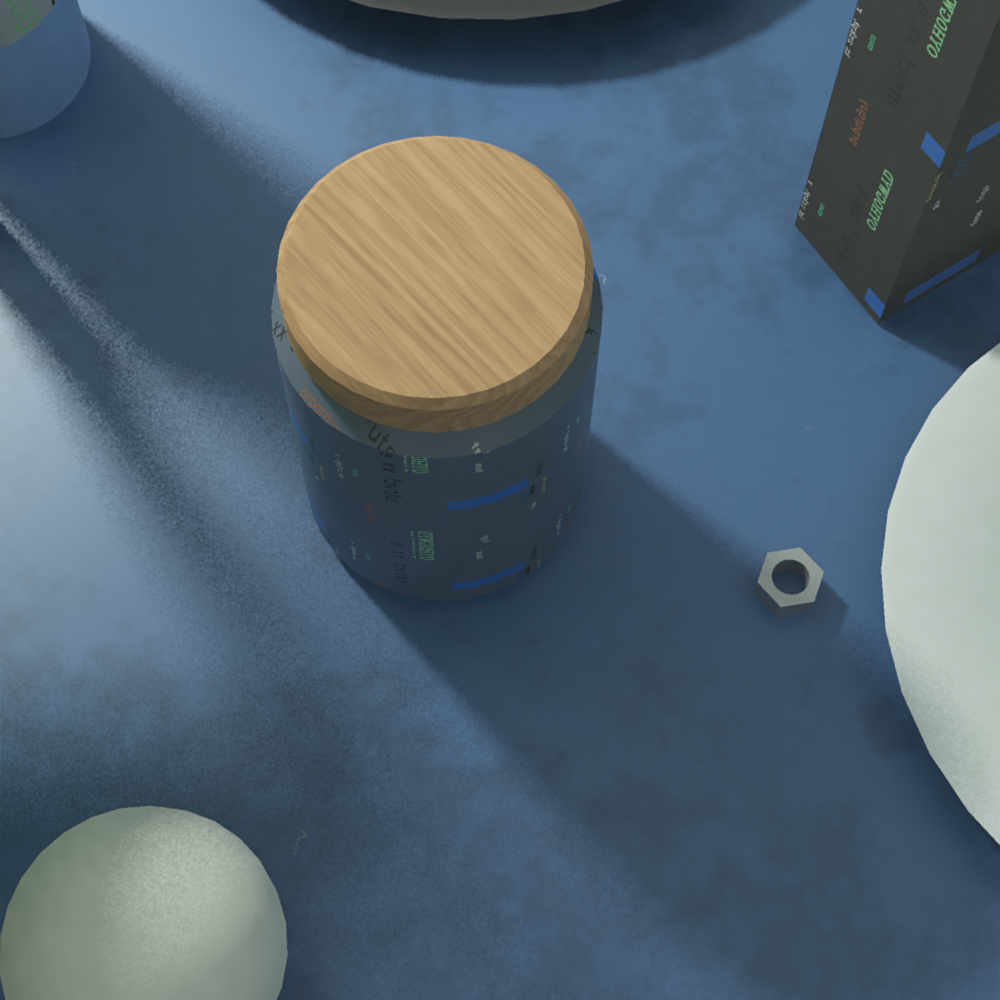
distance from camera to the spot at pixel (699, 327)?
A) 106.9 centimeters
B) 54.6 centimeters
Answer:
B)
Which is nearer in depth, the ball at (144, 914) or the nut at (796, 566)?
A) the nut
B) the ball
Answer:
B)
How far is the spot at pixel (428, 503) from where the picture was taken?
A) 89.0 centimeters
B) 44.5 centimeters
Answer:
B)
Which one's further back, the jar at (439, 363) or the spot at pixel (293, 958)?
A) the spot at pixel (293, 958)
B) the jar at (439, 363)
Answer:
A)
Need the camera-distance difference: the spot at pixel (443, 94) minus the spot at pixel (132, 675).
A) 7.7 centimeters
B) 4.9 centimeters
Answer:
A)
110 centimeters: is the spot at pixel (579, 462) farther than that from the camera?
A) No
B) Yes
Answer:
A)
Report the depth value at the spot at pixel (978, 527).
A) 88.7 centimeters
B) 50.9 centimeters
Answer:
B)
